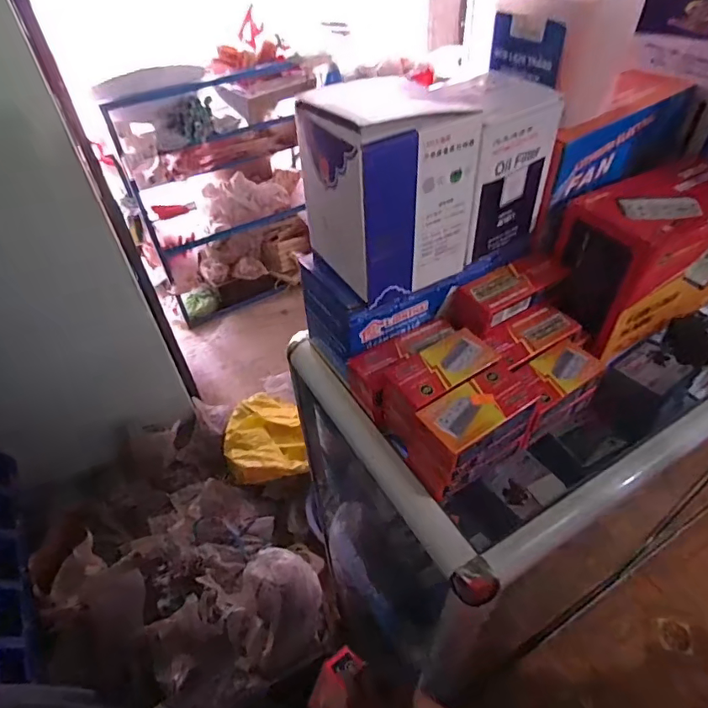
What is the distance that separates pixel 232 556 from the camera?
144.9cm

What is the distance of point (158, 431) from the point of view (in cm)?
172.0

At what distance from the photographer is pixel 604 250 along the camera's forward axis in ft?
1.722

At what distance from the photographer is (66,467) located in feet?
5.306

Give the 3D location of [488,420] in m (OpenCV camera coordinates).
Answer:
(0.120, 0.060, 0.430)

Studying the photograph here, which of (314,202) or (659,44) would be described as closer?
(314,202)

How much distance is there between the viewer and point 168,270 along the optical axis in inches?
90.57

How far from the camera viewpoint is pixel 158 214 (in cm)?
236.3

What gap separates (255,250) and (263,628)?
1835 mm

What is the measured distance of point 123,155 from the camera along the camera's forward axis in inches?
73.44

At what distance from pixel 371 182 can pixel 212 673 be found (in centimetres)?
129.7

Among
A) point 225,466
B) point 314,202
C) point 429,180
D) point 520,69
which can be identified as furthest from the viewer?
point 225,466

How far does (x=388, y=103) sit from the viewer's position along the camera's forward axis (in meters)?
0.404

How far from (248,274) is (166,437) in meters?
1.118

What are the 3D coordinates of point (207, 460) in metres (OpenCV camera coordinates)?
(-0.535, 0.388, 1.768)

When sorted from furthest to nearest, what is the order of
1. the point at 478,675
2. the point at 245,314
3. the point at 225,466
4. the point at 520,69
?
the point at 245,314
the point at 225,466
the point at 478,675
the point at 520,69

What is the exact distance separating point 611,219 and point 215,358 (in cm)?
204.5

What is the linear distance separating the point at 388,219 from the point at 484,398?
7.16 inches

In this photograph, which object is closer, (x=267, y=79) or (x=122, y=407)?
(x=122, y=407)

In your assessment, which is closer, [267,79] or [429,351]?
[429,351]

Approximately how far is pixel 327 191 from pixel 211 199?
2.270 meters

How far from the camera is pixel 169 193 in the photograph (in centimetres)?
255.4

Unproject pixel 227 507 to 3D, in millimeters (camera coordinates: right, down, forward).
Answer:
(-431, 523, 1648)
